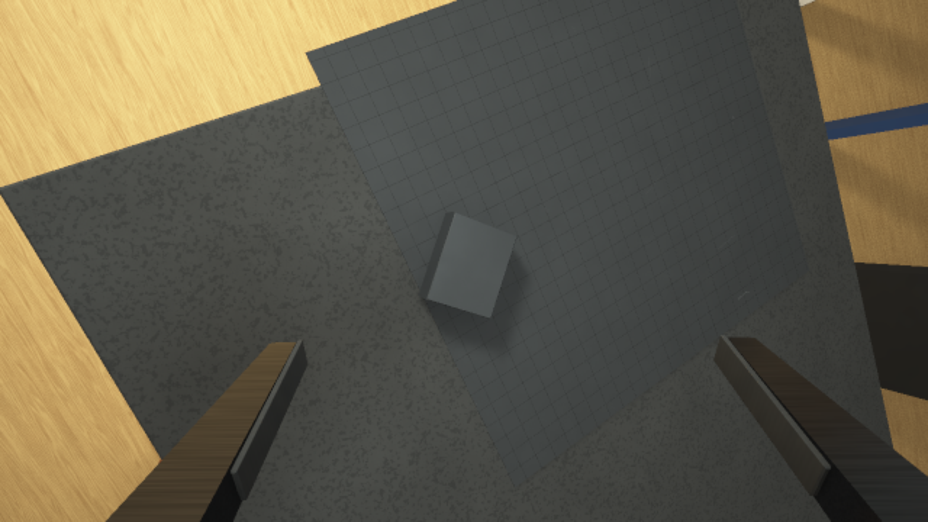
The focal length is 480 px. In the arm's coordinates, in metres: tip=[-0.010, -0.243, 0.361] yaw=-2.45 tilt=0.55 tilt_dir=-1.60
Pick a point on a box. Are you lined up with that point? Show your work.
Box: pixel (467, 264)
Where the gripper would land: (352, 266)
Offset right in the picture ≈ 0.086 m
Offset up in the picture ≈ -0.001 m
Picture right, in the arm's axes = (cos(yaw), sin(yaw)) = (cos(-2.45), sin(-2.45)) = (-0.770, -0.638)
Picture up, in the arm's axes = (-sin(yaw), cos(yaw)) = (0.638, -0.770)
Move = offset right × picture right + offset up × picture up = 0.086 × (-0.770, -0.638) + (-0.001) × (0.638, -0.770) = (-0.067, -0.054) m
Goal = tip + move = (-0.010, -0.243) + (-0.067, -0.054) = (-0.077, -0.297) m
Distance to move = √((-0.067)² + (-0.054)²) = 0.086 m
Lined up (within 0.02 m)? 0.086 ≥ 0.02, so no
